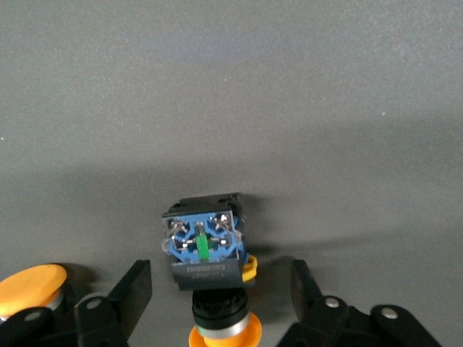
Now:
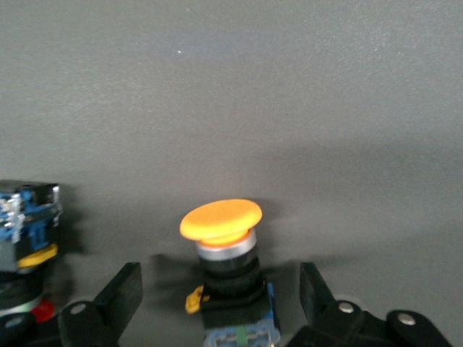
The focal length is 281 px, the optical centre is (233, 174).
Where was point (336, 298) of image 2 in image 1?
on the gripper
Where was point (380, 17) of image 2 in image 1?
[165, 124]
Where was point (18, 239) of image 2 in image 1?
out of view
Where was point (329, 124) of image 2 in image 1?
[128, 212]
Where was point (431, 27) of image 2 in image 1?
[211, 137]
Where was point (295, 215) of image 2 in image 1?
[108, 281]
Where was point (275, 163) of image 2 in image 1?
[87, 238]
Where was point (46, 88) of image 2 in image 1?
out of view
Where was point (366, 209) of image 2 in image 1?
[165, 284]
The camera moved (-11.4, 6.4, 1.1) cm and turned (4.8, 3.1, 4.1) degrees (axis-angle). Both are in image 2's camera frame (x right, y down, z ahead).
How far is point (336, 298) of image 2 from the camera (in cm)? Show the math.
In image 1: it moves with the camera, so can't triangulate
Estimated depth ≈ 15.8 cm
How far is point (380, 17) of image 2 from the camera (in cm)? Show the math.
In image 1: (165, 124)
Lens distortion: small
Corrected for the turn = (165, 124) rotated by (-4.8, -3.1, -4.1) degrees = (147, 153)
Parallax in x = 147 − 380 = -233 px
Pixels from centre = 147 − 233 = -86 px
Depth = (focal length × move right − pixels from centre × move ahead) / parallax = (281 × (-11.4) − (-86) × 1.1) / (-233) = (-3203.4 − (-94.6)) / (-233) = -3108.8 / (-233) = 13.3 cm
